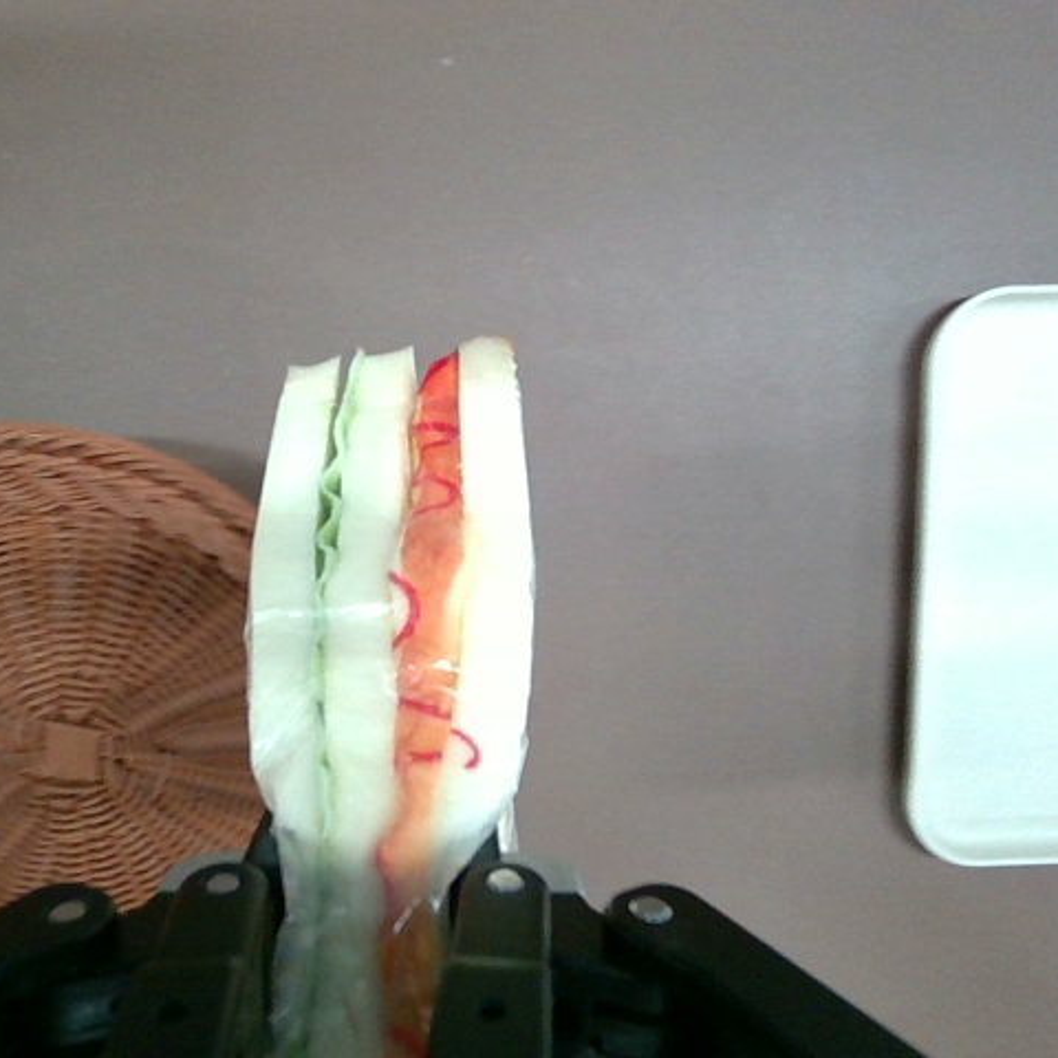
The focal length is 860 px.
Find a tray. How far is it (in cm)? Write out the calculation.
Location: (1043, 574)
Edge pixels: (1027, 287), (1027, 865)
Apparent span = 865 - 287 = 578 px
Real span ~ 27.0 cm
Distance = focal length * real span / apparent span = 860 * 27.0 / 578 = 40.2 cm
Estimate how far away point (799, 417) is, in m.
0.383
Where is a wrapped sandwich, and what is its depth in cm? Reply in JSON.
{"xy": [393, 686], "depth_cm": 12.4}
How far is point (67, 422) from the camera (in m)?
0.380
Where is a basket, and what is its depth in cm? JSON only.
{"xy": [9, 706], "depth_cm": 37.9}
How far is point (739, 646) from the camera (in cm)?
39.7
